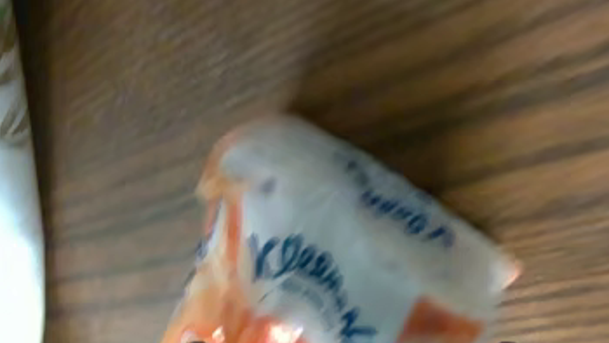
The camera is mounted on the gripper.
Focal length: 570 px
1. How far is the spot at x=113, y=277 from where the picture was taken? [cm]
15.7 centimetres
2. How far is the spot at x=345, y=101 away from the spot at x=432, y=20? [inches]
0.9 inches
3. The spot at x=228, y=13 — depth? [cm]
10.8 centimetres
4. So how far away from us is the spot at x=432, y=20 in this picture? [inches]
3.5 inches
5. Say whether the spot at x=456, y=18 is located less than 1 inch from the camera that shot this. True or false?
false
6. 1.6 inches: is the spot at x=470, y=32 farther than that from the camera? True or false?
true
